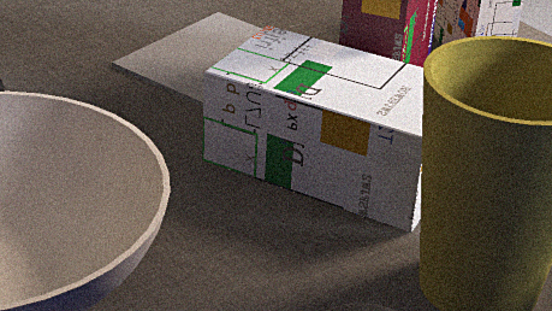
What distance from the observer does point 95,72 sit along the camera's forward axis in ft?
2.252

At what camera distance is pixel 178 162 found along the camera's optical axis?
601mm

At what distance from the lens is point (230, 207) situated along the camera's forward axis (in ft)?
1.855

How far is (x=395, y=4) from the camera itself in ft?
1.942

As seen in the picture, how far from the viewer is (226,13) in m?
0.773

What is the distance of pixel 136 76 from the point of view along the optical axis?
68.3 cm

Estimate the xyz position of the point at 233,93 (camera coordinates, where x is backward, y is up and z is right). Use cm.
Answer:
(-56.9, 3.3, -2.3)

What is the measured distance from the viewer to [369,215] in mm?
562

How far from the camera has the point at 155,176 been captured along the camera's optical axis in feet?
1.650

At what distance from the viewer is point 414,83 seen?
57.2 centimetres
